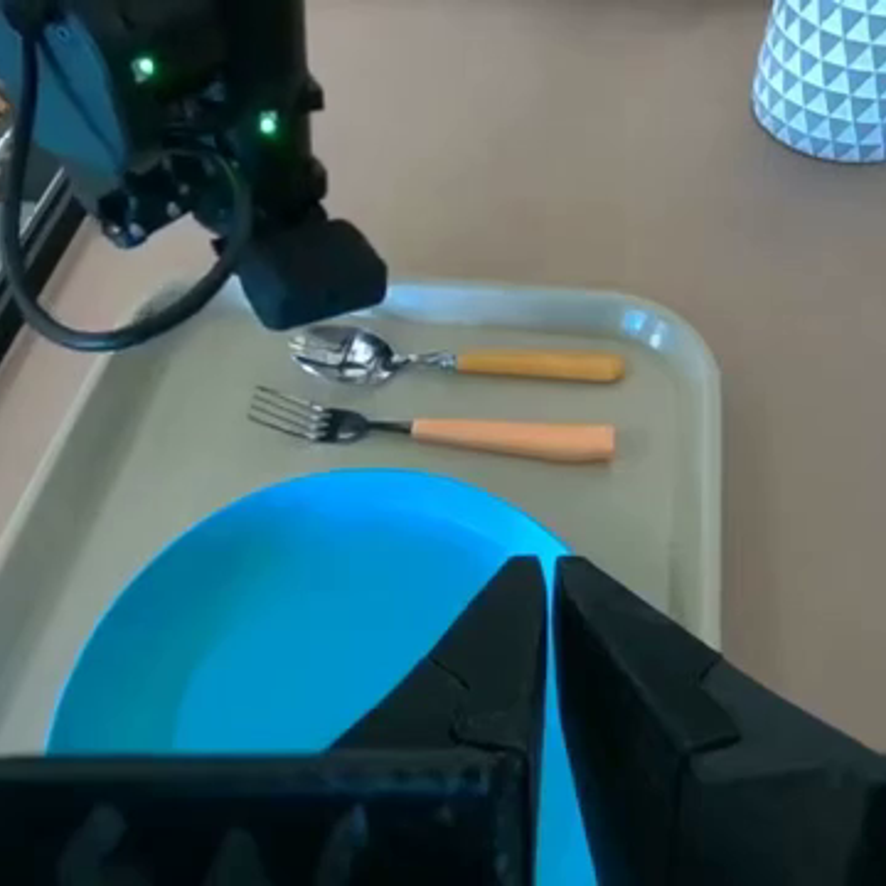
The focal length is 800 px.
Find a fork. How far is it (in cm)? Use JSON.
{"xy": [542, 441], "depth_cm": 43.0}
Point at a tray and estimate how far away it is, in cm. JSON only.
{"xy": [158, 454], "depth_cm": 45.0}
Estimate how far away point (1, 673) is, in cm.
37.5
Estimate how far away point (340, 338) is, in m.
0.484
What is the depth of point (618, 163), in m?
0.571
